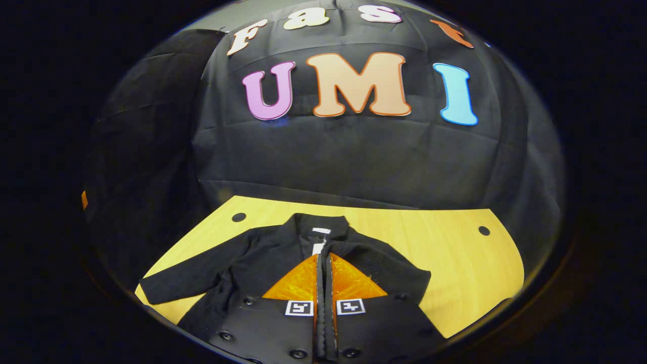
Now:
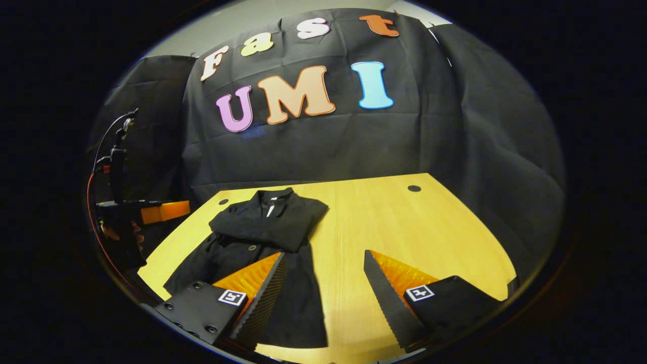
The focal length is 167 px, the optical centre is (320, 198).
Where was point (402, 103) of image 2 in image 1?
[485, 124]
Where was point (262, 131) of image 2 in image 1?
[302, 124]
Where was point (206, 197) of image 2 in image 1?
[216, 198]
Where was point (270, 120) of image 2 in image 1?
[317, 111]
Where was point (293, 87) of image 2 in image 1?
[358, 72]
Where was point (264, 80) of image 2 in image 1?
[317, 56]
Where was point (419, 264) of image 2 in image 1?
out of view
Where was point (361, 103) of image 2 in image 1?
[442, 113]
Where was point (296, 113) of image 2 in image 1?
[357, 107]
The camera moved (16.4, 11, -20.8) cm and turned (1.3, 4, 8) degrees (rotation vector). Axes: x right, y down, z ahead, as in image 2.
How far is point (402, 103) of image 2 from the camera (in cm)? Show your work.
Same point in image 1: (485, 124)
Lens distortion: too large to triangulate
Depth by eye ≈ 58.5 cm
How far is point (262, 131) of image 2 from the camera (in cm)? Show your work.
Same point in image 1: (302, 124)
Lens distortion: too large to triangulate
Depth by eye ≈ 81.4 cm
